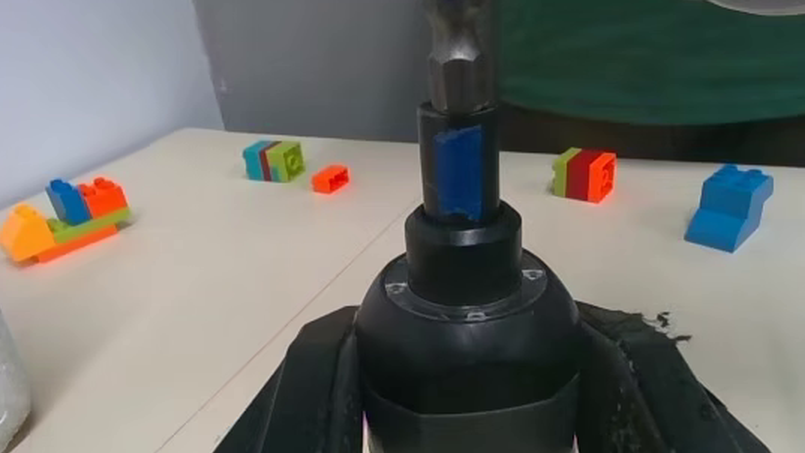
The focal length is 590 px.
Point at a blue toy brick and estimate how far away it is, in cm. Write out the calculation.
Location: (72, 210)
Opposite edges: (57, 180), (79, 224)
Span in the image = sqrt((79 - 57)^2 + (224 - 180)^2) = 49 px
Real span ≈ 3.9 cm
Depth = focal length * real span / span in the image = 590 * 3.9 / 49 = 47.0 cm
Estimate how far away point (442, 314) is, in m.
0.077
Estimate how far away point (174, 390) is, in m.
0.310
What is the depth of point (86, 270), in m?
0.443
